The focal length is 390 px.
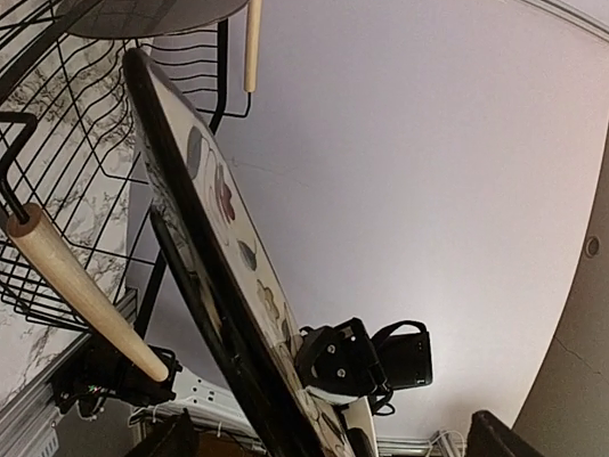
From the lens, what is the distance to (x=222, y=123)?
0.658 meters

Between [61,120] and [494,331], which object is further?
[494,331]

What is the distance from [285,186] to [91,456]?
23.81 inches

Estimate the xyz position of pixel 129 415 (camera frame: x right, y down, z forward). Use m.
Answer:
(-0.386, 0.402, 0.712)

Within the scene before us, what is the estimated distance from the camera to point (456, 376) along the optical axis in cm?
75.9

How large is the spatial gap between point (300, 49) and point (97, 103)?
0.355 m

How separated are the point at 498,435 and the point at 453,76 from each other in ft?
2.276

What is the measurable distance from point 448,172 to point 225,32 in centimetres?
45.6

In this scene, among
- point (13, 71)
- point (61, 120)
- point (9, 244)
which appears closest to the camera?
point (13, 71)

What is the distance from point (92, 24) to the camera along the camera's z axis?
28.0 cm

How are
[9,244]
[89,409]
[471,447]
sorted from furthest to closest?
[89,409] > [9,244] > [471,447]

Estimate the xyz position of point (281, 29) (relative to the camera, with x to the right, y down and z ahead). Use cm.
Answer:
(-4.5, -35.6, 62.5)

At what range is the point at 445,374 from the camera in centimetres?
75.7

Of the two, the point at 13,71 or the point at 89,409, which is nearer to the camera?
the point at 13,71

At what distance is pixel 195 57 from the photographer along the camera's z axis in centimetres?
61.0

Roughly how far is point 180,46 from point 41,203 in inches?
14.89

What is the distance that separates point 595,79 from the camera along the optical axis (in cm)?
62.4

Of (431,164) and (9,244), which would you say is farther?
(431,164)

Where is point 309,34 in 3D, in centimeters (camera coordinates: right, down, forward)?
(0.6, -34.5, 62.8)

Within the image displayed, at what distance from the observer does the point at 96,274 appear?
55.0 centimetres

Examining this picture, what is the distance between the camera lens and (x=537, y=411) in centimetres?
192.4

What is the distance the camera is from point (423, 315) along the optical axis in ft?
2.390

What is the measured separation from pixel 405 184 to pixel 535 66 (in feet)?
1.222
